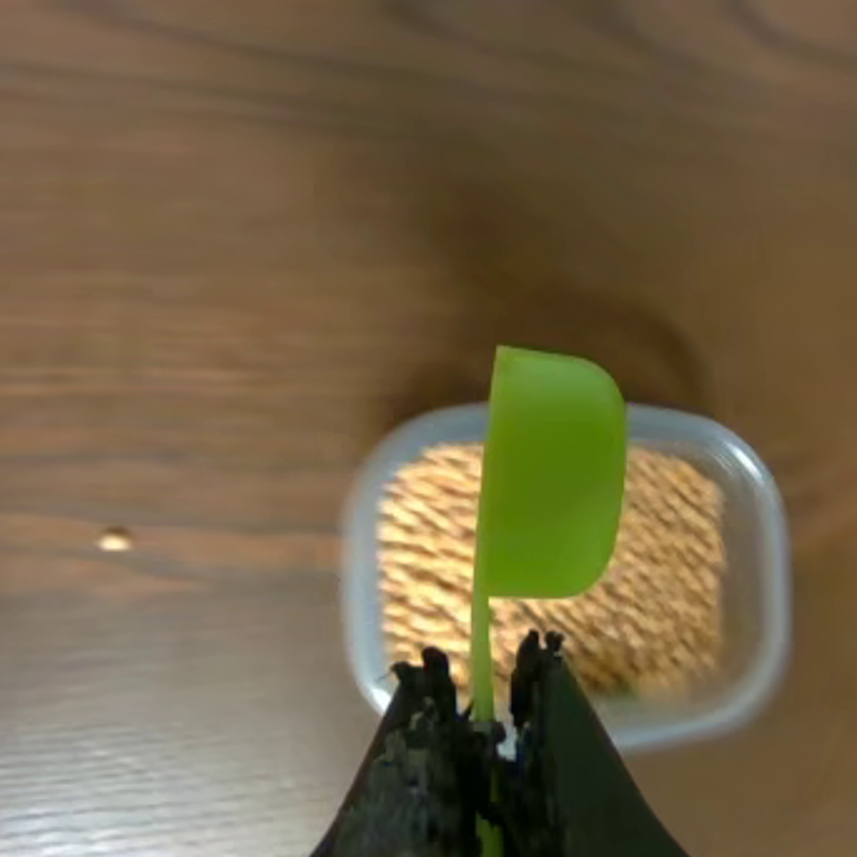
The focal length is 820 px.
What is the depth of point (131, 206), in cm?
33.4
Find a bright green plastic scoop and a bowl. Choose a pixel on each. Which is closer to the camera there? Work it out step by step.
Bright green plastic scoop: pixel (555, 439), depth ≈ 12.3 cm
Bowl: pixel (650, 722), depth ≈ 29.0 cm
Compare the depths: 12.3 < 29.0
Closer: bright green plastic scoop
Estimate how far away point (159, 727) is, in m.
0.32
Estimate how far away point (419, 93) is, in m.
0.37
